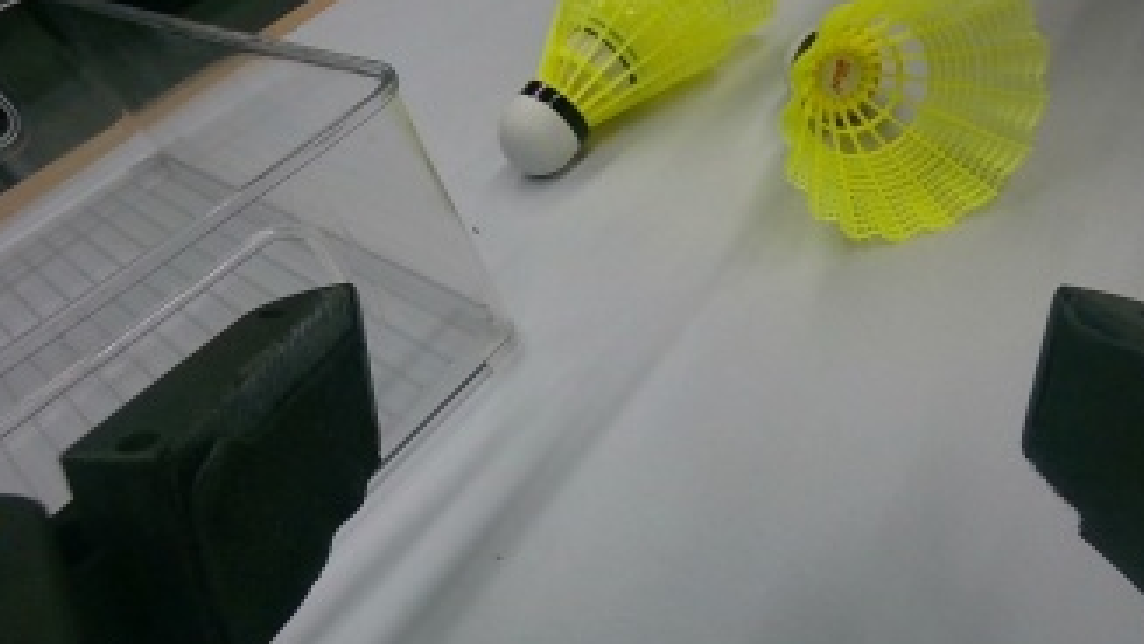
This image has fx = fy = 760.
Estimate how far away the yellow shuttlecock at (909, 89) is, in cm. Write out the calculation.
Physical size: about 6.1 cm
Opposite edges: (854, 2), (981, 203)
Apparent size = sqrt((981 - 854)^2 + (203 - 2)^2) = 238 px
Distance = focal length * physical size / apparent size = 760 * 6.1 / 238 = 19.5 cm
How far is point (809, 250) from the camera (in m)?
0.21
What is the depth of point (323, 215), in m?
0.14
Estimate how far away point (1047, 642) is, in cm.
12.8
